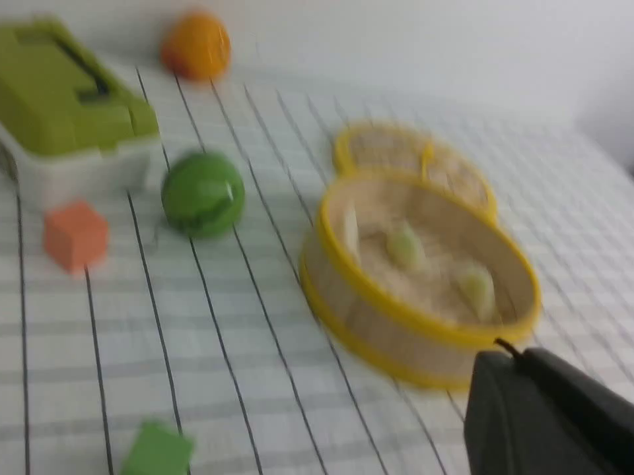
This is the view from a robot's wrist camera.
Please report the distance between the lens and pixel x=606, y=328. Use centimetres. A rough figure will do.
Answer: About 71 centimetres.
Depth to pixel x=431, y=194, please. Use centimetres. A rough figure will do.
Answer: Close to 67 centimetres.
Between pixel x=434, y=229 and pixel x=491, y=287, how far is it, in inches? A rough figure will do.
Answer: Somewhere around 4 inches.
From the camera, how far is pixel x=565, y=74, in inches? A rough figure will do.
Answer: 43 inches, roughly.
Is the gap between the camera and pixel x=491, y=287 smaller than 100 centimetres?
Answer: yep
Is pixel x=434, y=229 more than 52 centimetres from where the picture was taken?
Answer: yep
